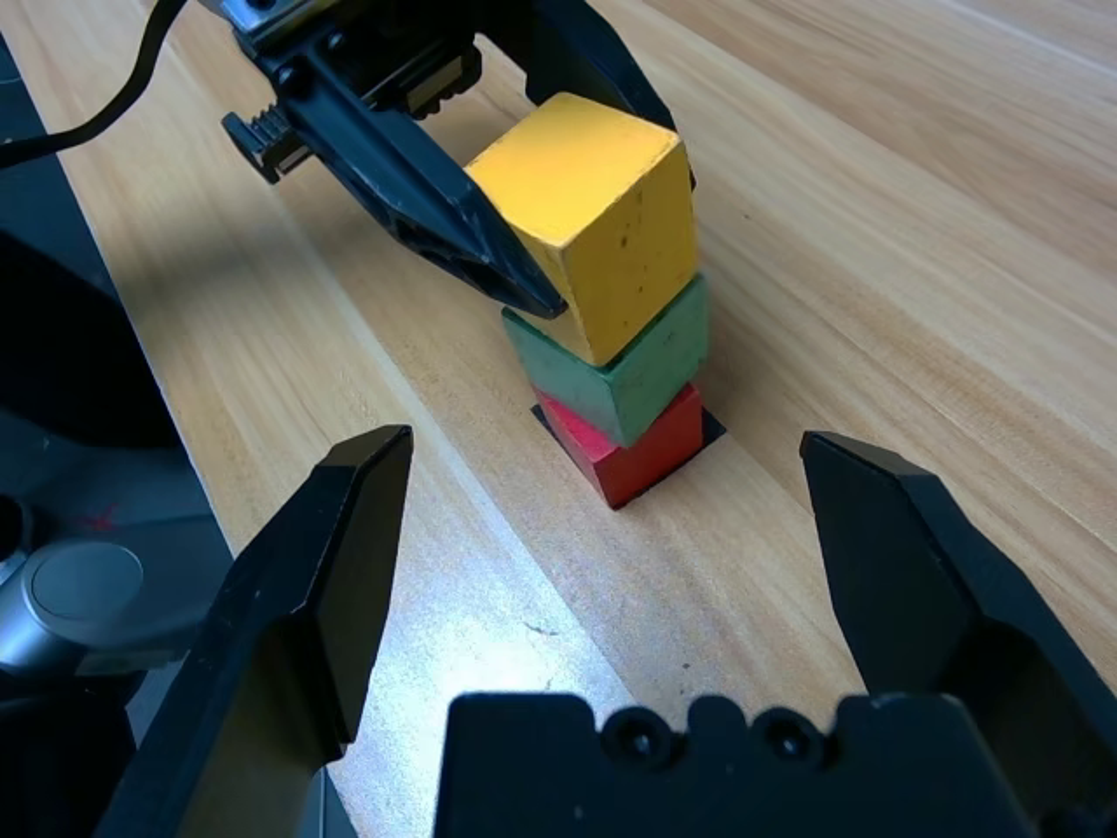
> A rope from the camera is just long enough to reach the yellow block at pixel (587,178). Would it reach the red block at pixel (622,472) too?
No
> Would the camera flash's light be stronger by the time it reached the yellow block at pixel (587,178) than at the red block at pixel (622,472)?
Yes
